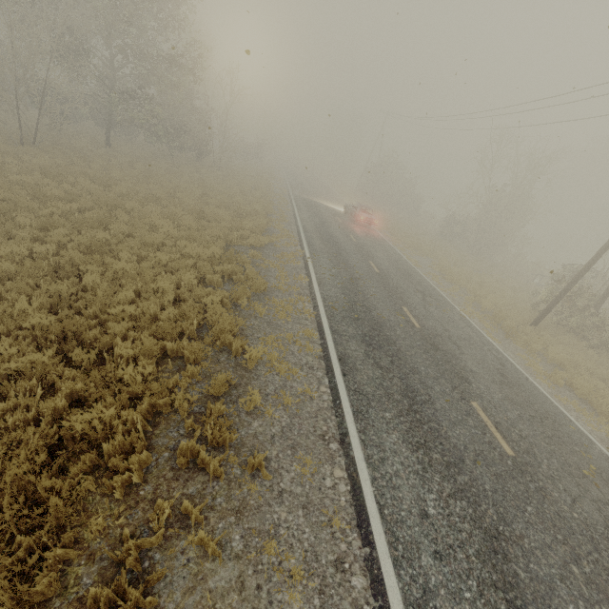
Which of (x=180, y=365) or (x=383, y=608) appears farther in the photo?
(x=180, y=365)

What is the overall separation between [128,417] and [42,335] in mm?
2984

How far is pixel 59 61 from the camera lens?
1738cm

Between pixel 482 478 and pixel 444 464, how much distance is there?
2.44 feet

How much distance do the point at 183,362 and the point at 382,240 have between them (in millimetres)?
19317

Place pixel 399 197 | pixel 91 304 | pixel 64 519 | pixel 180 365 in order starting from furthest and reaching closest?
1. pixel 399 197
2. pixel 91 304
3. pixel 180 365
4. pixel 64 519

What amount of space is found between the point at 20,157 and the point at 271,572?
19172mm

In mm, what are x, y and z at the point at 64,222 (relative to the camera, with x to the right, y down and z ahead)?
(-7552, -2587, 9570)

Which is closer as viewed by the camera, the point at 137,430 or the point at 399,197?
the point at 137,430

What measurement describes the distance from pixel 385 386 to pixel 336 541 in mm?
3716

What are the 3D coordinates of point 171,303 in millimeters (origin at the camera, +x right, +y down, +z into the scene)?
(-3535, -38, 8109)

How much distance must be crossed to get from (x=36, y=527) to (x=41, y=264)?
6164 mm

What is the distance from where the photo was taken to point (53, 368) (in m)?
5.49

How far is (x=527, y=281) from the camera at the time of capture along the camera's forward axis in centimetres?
2744

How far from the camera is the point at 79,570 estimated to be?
3.42 meters

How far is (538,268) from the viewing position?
96.1 feet

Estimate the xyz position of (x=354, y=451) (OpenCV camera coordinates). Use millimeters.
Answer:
(922, 2712, 5617)

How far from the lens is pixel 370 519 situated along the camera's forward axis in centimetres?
463

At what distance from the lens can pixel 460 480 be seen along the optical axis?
221 inches

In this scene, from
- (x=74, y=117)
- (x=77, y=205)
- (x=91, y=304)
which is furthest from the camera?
(x=74, y=117)

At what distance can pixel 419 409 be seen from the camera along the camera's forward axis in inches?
277

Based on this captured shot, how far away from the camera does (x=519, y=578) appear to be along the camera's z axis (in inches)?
173
